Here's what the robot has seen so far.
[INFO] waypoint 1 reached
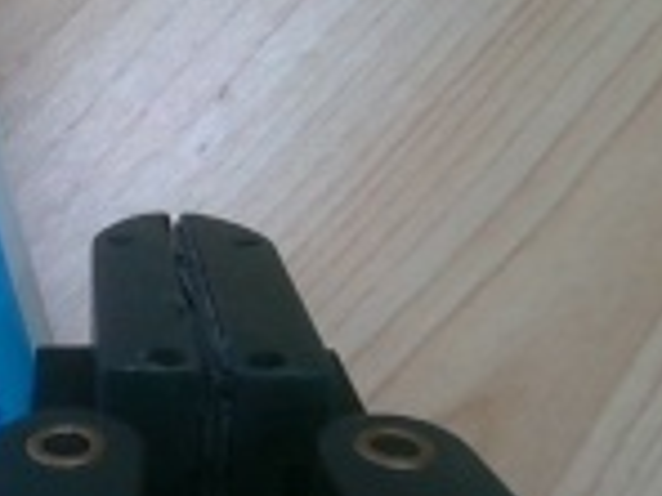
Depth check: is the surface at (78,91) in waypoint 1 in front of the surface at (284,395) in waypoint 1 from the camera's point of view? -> no
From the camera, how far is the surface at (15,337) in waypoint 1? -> Close to 3.4 in.
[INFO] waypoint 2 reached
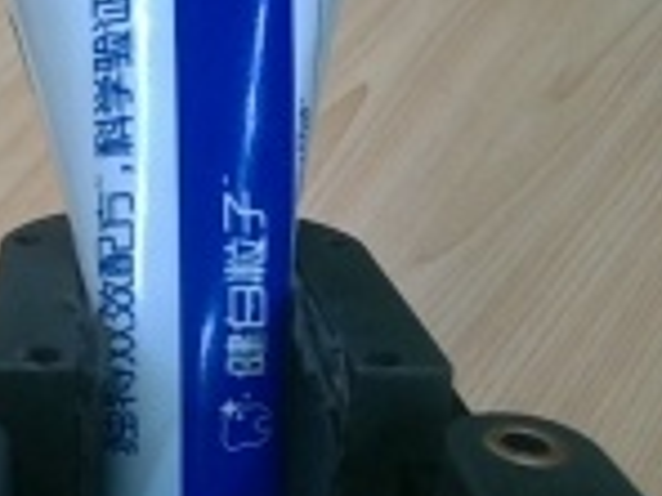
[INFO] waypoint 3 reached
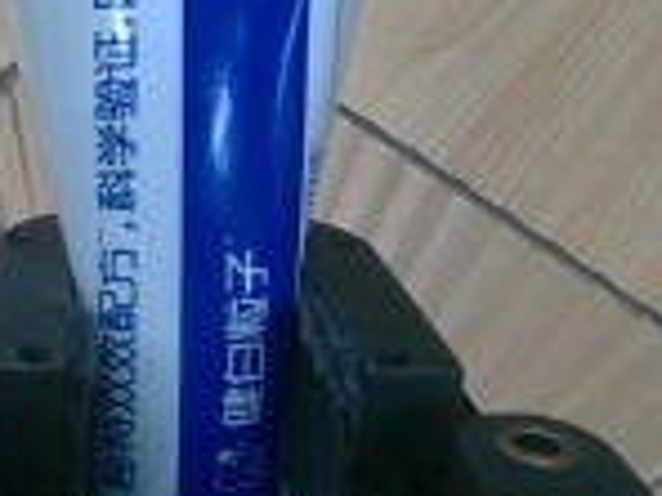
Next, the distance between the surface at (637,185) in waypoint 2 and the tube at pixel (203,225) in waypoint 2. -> Looks like 10.5 in.
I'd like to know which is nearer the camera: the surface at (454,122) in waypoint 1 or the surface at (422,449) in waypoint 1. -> It's the surface at (422,449) in waypoint 1.
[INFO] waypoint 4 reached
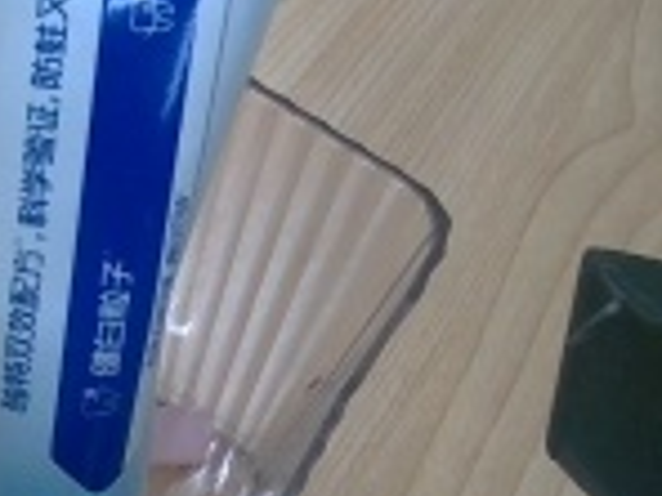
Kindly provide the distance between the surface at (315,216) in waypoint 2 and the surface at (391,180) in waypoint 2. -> About 1.2 in apart.
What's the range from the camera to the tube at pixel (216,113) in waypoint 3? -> Roughly 3.3 in from the viewpoint.
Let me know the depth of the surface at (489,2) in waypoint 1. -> Roughly 6.2 in.
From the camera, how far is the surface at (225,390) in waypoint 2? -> I'd say 3.5 in.
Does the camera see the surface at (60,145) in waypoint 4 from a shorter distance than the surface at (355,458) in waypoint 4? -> yes
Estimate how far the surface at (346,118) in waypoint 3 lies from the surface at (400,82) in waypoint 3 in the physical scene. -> The distance is about 0.8 in.
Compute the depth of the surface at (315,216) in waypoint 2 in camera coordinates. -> The camera is 12.0 in from the surface at (315,216) in waypoint 2.
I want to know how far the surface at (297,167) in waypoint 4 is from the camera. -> About 5.9 in.
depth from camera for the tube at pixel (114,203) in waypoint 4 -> I'd estimate 4.4 in.
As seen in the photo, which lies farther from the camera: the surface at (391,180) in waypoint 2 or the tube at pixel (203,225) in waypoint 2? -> The surface at (391,180) in waypoint 2 lies farther out.
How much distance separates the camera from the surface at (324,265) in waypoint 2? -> I'd estimate 4.0 in.
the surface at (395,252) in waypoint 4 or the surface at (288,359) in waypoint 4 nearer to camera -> The surface at (395,252) in waypoint 4 sits closer.
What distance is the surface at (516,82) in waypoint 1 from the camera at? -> Roughly 6.0 in from the viewpoint.
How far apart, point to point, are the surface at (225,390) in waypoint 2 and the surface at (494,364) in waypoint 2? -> roughly 8.0 in
